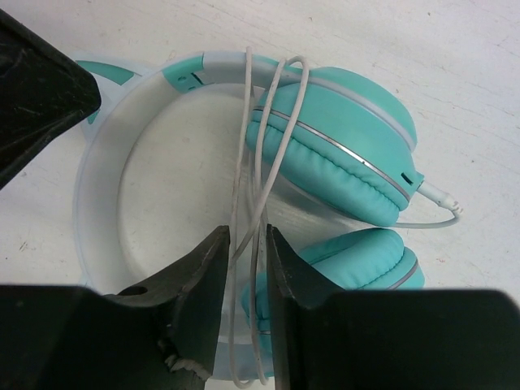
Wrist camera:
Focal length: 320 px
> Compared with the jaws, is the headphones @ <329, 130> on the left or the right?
Right.
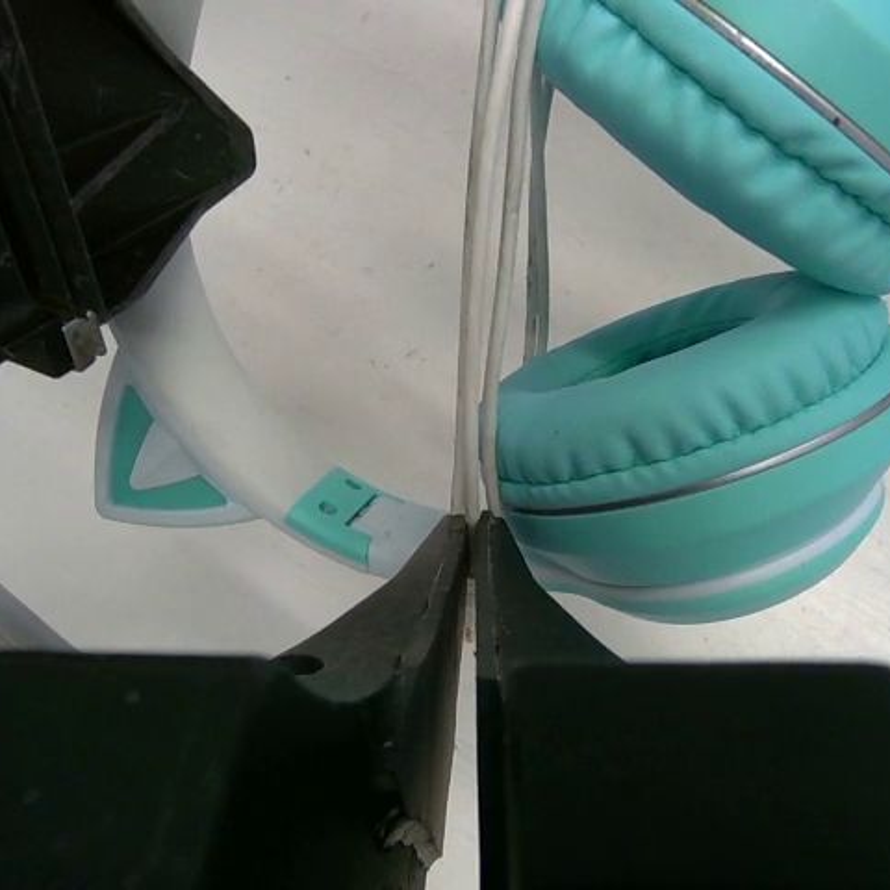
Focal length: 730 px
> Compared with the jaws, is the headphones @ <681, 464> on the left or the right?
Right.
